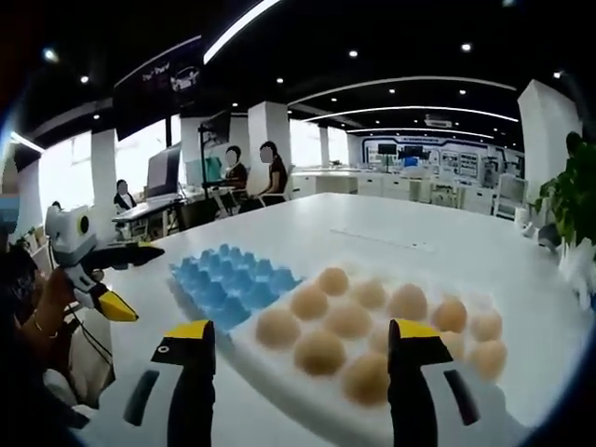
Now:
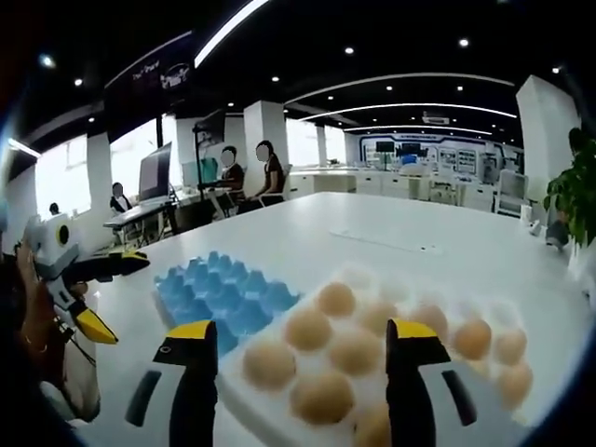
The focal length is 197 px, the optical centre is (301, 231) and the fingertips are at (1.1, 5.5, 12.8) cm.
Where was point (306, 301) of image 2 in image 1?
[308, 282]
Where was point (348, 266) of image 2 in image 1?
[346, 258]
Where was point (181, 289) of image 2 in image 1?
[196, 274]
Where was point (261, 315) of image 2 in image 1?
[269, 294]
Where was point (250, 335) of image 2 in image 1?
[260, 309]
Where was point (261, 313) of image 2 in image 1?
[269, 292]
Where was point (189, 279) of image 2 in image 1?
[204, 267]
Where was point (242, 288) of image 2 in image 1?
[253, 273]
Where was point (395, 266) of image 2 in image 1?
[388, 260]
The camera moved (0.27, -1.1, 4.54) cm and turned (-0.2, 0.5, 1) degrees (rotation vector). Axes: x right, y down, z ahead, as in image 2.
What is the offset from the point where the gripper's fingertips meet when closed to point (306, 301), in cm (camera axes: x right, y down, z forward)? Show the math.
Match in image 1: (308, 282)
Lens distortion: small
With the camera's turn undone = (308, 282) rotated by (0.2, -0.5, -1) degrees = (307, 281)
Disparity in y = 281 - 301 = -20 px
Pixels from centre = 281 - 231 = 50 px
Depth = (focal length · move down - pixels from centre · move ahead) / disparity = (197 · (-1.1) - 50 · 4.54) / (-20) = (-216.7 - 227) / (-20) = -443.7 / (-20) = 22.2 cm
Right of the camera ≈ 0.7 cm
Down from the camera ≈ 8.3 cm
From the fingertips = (right, down, depth) - fingertips = (0.7, 8.3, 22.2) - (1.1, 5.5, 12.8) = (-0.4, 2.8, 9.4) cm
Between the fingers? no
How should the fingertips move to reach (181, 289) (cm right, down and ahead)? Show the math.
Match in image 1: (196, 274)
Lens distortion: too large to triangulate
Depth ≈ 24.4 cm
Right of the camera ≈ -17.8 cm
Down from the camera ≈ 8.6 cm
From the fingertips = (right, down, depth) - fingertips = (-17.8, 8.6, 24.4) - (1.1, 5.5, 12.8) = (-18.9, 3.1, 11.6) cm
Between the fingers? no
